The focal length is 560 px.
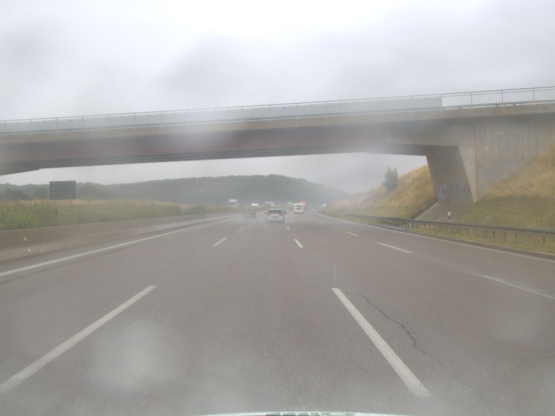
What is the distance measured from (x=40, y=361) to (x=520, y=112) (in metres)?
43.0

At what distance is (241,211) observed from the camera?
70.1 meters

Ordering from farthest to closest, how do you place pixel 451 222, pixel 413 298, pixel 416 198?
1. pixel 416 198
2. pixel 451 222
3. pixel 413 298

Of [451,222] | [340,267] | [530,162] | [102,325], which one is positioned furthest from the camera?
[530,162]

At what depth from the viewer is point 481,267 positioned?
1486 centimetres

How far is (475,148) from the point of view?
4411 centimetres

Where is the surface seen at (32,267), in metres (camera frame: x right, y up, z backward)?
(-6.10, -1.41, -13.95)

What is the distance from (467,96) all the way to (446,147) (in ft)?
14.9

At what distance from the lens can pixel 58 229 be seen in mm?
19461

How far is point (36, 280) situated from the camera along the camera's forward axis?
11.5 m

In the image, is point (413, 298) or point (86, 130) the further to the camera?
point (86, 130)

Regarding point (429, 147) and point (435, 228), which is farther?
point (429, 147)

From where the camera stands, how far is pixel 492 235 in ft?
97.3

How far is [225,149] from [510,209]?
2298cm

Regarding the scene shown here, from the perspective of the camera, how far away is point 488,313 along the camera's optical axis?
27.1 feet

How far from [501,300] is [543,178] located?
92.5 ft

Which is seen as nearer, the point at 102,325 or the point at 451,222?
the point at 102,325

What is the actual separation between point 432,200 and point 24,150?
127 ft

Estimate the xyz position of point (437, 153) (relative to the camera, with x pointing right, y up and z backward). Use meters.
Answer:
(14.52, 4.72, -50.64)

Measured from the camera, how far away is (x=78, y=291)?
10.2 meters

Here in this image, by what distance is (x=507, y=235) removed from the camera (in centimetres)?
2712

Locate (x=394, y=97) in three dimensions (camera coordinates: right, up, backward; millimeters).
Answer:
(9149, 8253, -43802)

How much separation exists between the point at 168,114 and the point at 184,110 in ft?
4.79
